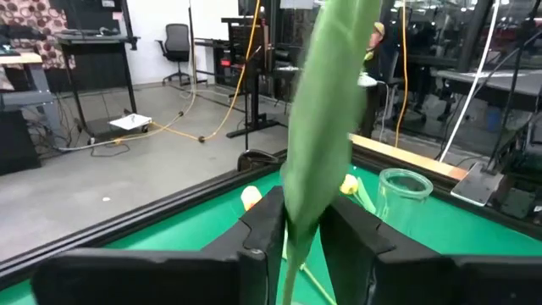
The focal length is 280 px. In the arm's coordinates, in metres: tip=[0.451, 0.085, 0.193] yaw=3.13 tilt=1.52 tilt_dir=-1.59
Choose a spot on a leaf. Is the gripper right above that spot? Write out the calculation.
Leaf: at (302, 215)
Spot straight below the gripper: below the image
Error right in the image: about -0.002 m
Error up in the image: about -0.025 m (measured parallel to the ground, though from here the point appears above the landing spot)
Image right, in the arm's axes = (cos(yaw), sin(yaw)) = (cos(3.13), sin(3.13)) = (-1.000, 0.012)
Image up, in the arm's axes = (-sin(yaw), cos(yaw)) = (-0.012, -1.000)
Move = error right * image right + error up * image up = -0.002 * (-1.000, 0.012) + (-0.025) * (-0.012, -1.000) = (0.002, 0.025) m
New position = tip + move = (0.451, 0.085) + (0.002, 0.025) = (0.453, 0.110) m
Length of the move = sqrt(0.002^2 + 0.025^2) = 0.025 m
Lined up (within 0.02 m)? 0.025 >= 0.02, so no
